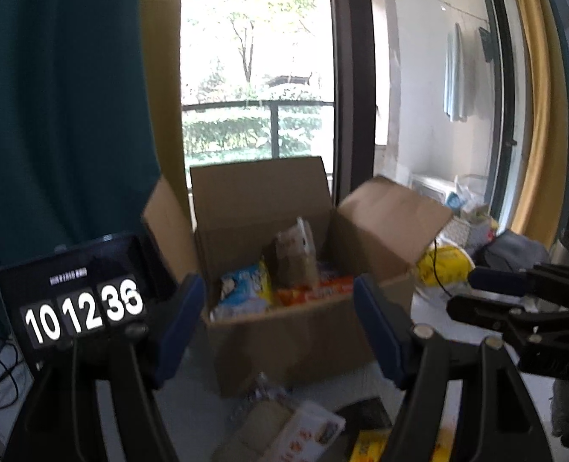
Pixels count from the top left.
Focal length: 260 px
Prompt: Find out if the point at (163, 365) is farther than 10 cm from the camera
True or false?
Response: false

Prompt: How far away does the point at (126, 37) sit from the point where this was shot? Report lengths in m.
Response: 0.194 m

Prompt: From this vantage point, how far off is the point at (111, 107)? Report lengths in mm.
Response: 235 mm

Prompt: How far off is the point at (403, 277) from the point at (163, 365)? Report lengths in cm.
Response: 30.3 cm

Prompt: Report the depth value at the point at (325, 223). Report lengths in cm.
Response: 52.4 cm

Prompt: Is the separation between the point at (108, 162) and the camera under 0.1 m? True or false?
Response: false

